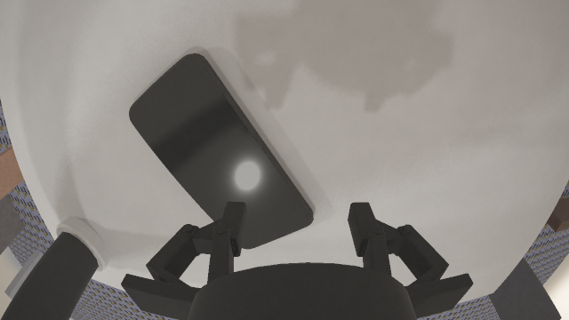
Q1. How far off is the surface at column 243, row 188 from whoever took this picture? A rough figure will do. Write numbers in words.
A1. eighteen centimetres

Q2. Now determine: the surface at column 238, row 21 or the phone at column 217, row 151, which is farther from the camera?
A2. the phone at column 217, row 151

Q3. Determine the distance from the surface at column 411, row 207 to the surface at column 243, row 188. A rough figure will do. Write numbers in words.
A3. fifteen centimetres

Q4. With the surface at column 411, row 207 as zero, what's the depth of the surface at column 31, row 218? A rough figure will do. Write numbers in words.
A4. one hundred twenty-three centimetres

